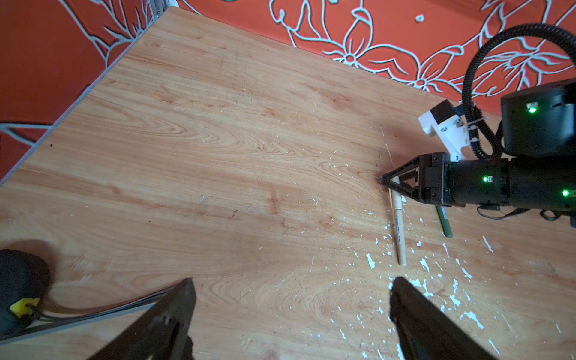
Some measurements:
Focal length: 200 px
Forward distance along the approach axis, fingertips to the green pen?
8.4 in or so.

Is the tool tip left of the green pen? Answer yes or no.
yes

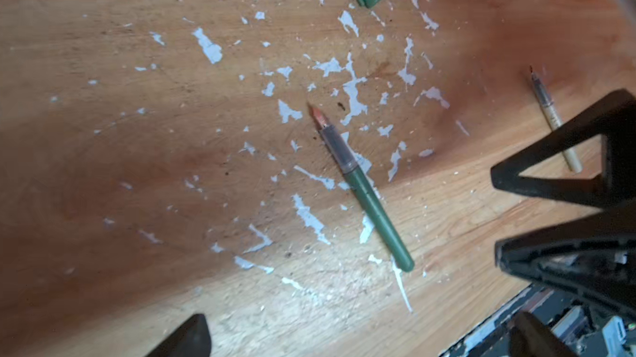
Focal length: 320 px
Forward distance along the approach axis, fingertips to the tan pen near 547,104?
10.0 in or so.

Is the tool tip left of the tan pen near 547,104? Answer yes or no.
yes

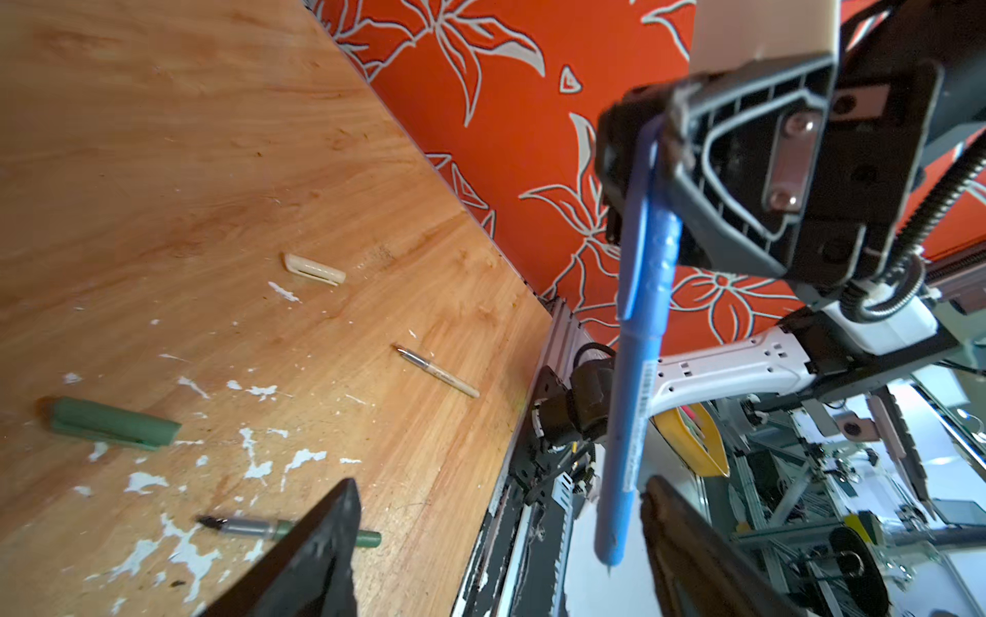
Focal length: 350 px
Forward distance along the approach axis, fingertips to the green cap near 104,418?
3.7 in or so.

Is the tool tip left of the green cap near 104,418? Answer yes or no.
no

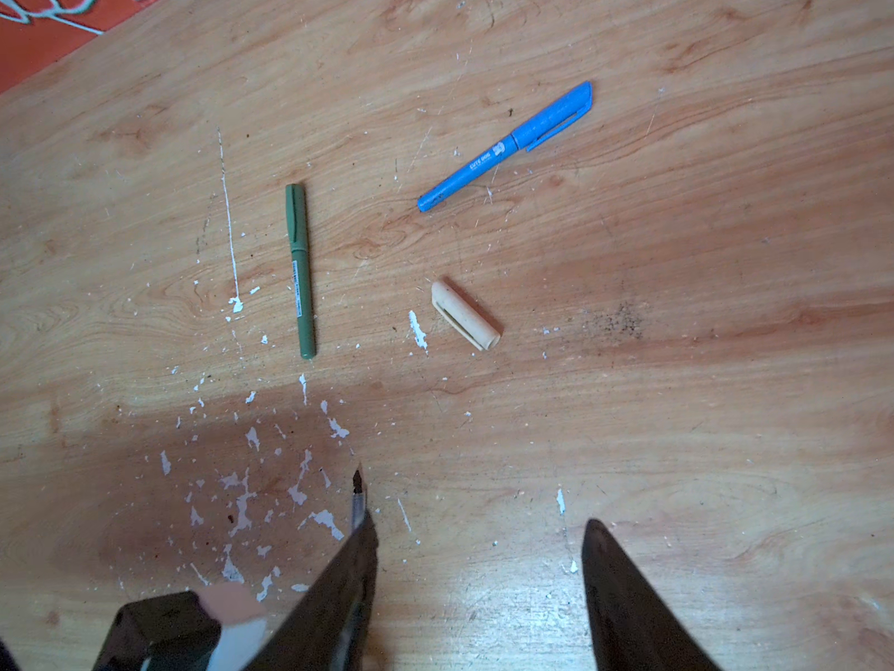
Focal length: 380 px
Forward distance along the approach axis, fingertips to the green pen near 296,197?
10.2 in or so.

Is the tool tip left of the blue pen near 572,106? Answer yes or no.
yes

